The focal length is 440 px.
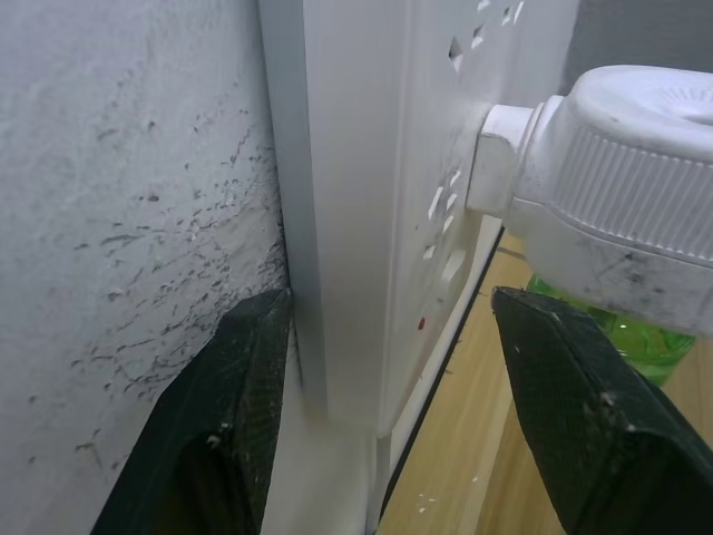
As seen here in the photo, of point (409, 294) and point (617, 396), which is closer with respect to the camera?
point (617, 396)

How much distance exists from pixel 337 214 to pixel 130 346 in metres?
0.043

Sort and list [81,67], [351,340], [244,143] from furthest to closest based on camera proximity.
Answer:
[351,340], [244,143], [81,67]

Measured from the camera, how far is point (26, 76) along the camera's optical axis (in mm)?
50

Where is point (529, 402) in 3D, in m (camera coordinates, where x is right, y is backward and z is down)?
(0.032, -0.079, 0.025)

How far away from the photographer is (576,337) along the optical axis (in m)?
0.070

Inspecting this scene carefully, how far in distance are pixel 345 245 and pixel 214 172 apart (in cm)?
2.9

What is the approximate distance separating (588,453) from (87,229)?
0.077 metres

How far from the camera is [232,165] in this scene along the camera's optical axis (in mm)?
79

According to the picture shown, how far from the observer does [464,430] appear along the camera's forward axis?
0.321 meters

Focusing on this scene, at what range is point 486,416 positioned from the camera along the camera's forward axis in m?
0.327

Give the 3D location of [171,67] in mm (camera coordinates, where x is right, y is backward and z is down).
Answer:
(-27, -64, -29)

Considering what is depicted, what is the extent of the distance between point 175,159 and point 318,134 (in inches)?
0.93

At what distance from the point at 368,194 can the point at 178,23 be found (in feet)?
0.129

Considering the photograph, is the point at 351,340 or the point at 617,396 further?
the point at 351,340

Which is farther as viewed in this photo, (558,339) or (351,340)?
(351,340)

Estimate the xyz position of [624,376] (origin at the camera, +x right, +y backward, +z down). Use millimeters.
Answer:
(39, -63, 16)

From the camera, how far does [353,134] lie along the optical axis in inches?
2.95

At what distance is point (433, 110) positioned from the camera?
0.081 metres

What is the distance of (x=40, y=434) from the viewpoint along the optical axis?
0.064 m

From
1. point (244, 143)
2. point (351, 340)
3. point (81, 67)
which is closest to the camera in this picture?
point (81, 67)

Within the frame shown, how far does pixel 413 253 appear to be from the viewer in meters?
0.093
